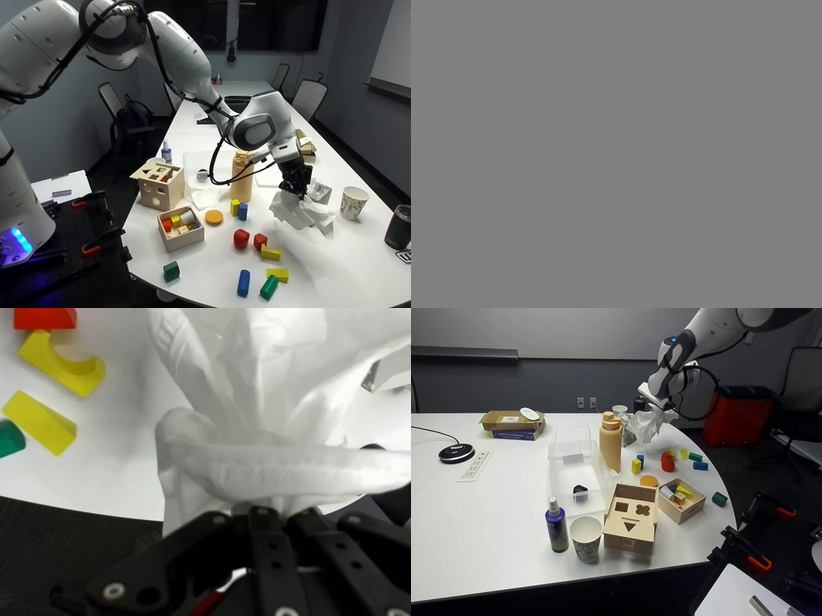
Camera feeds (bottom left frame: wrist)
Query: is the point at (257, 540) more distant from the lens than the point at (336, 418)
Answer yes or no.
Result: No.
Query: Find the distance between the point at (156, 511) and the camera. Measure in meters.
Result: Close to 0.449 m.
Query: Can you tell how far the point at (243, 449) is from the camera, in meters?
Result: That's 0.124 m.
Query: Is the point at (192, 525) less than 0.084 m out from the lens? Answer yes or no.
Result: No.
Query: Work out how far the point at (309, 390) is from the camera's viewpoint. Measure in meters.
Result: Maybe 0.134 m.
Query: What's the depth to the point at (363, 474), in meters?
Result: 0.119 m or so.
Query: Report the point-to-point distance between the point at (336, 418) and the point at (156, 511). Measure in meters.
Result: Somewhere around 0.349 m.
